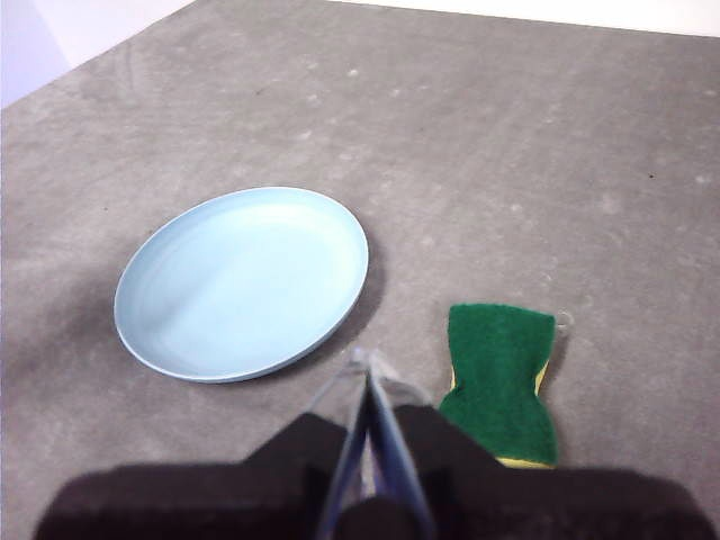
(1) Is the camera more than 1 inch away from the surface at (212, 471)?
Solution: yes
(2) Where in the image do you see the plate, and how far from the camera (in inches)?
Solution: (236, 281), 16.5 inches
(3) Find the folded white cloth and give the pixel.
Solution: folded white cloth not visible
